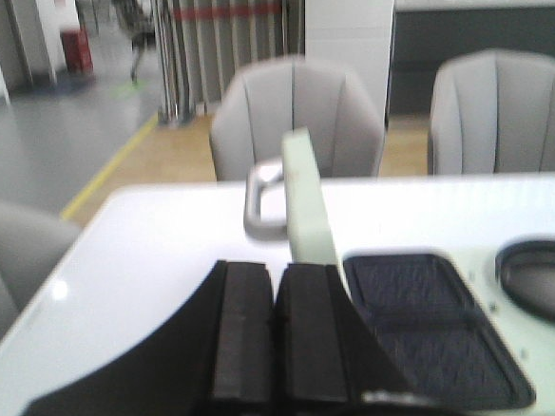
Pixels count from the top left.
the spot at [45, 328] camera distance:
61.4 cm
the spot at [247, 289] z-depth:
10.2 cm
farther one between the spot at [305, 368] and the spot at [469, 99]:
the spot at [469, 99]
